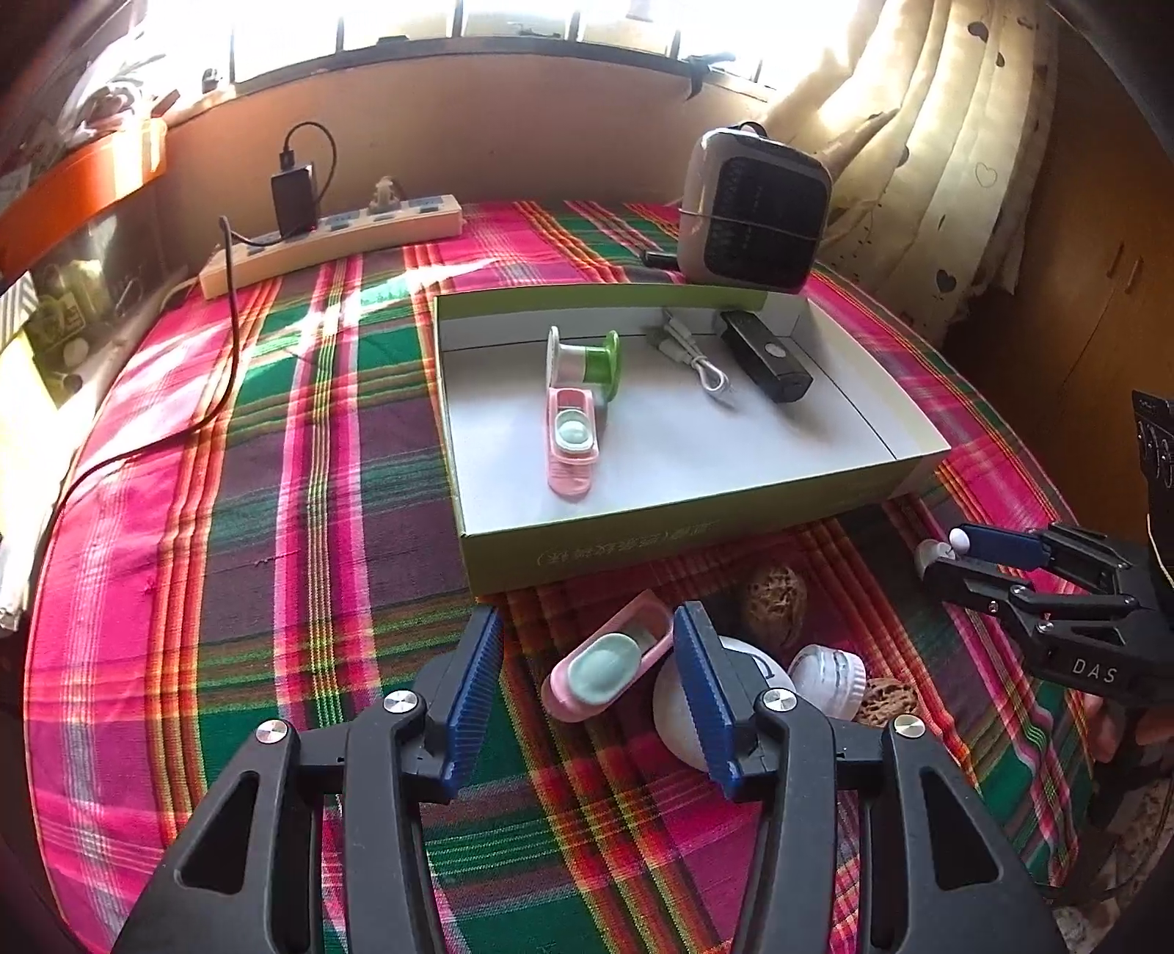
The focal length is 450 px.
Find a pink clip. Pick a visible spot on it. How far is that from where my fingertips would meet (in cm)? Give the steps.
Where the fingertips would meet: pixel (586, 616), depth ≈ 13.1 cm
Pink clip: pixel (572, 439), depth ≈ 16.1 cm
Ahead = object depth − fingertip depth = 16.1 − 13.1 = 3.0 cm
Right of the fingertips ≈ -0.5 cm
Down from the fingertips ≈ -5.6 cm
Total distance = √(ahead² + right² + down²) = √(3.0² + (-0.5)² + (-5.6)²) = 6.4 cm
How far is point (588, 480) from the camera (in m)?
0.177
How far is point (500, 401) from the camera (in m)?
0.204
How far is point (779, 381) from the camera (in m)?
0.215
